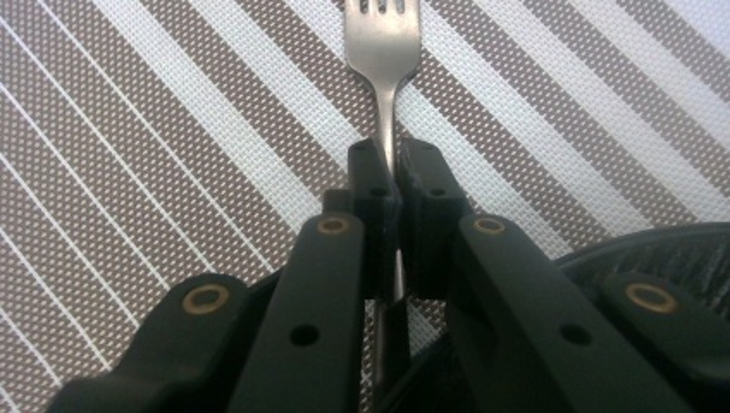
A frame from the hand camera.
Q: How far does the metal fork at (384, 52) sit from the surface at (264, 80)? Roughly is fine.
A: 38 millimetres.
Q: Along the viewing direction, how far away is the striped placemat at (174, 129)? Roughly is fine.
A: 111 millimetres.
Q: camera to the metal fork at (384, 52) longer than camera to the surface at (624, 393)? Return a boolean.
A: True
